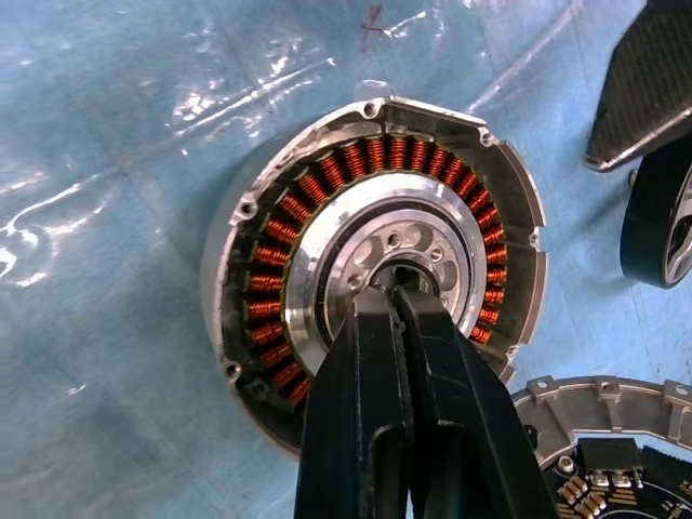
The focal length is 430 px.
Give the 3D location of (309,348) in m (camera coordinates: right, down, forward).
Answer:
(-0.007, 0.020, 0.101)

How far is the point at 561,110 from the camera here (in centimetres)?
15.4

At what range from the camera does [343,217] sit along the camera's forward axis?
98 mm

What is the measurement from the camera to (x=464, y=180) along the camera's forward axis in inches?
4.46

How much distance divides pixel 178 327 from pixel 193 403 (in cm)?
2.2

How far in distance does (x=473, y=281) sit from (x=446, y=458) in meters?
0.066

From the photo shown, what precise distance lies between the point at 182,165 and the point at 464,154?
7.3 centimetres

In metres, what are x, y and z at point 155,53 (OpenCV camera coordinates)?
(-0.042, -0.049, 0.098)

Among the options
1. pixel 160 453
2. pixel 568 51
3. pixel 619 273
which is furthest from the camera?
pixel 619 273

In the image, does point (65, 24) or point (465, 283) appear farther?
point (465, 283)

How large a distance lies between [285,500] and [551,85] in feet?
0.541

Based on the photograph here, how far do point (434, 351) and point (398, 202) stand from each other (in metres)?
0.045

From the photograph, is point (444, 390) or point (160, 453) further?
point (160, 453)

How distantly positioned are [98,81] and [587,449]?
0.490 feet

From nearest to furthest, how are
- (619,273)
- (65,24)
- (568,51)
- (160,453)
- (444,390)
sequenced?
(444,390) < (65,24) < (160,453) < (568,51) < (619,273)

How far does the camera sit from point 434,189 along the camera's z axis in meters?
0.108

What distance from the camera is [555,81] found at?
14.9 centimetres

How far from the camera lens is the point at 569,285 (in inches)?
6.97

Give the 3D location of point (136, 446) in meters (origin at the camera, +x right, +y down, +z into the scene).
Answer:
(-0.052, 0.047, 0.110)

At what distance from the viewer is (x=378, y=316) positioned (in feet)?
0.274

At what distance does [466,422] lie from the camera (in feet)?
0.193

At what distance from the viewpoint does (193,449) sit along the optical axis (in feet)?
0.382

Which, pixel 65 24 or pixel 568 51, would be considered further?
pixel 568 51
